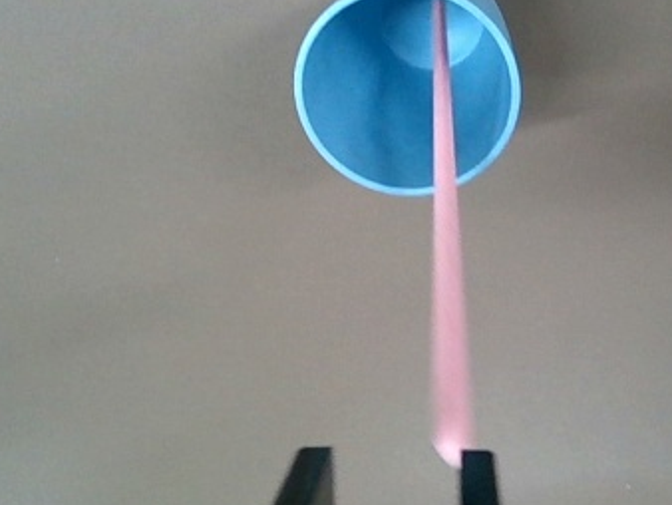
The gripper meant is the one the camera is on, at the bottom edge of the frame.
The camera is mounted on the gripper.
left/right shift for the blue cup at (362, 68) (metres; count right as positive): -0.025
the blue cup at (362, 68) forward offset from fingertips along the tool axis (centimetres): 17.6
